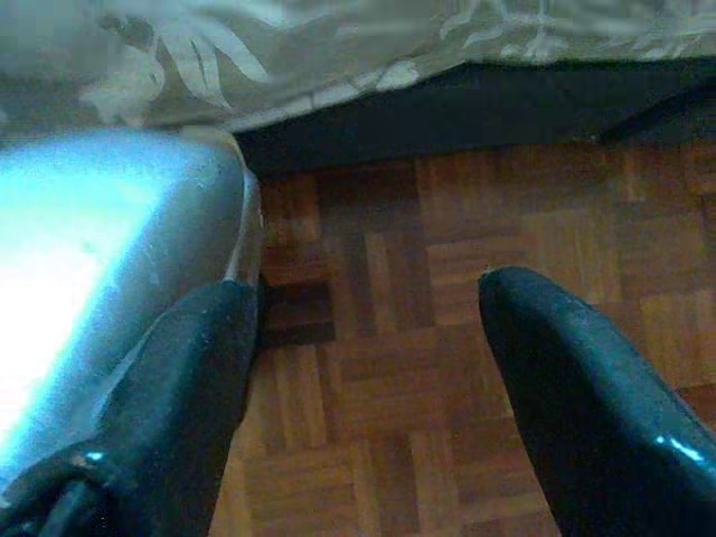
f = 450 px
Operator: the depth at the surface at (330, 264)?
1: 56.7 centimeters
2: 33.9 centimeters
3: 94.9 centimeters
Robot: 1: 56.7 centimeters
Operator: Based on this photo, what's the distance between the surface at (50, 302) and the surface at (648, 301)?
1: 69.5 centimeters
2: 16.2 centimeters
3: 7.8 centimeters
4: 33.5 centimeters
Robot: 1: 69.5 centimeters
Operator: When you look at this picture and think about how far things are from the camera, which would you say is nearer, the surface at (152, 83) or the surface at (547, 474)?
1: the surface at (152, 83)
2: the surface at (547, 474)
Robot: 2: the surface at (547, 474)
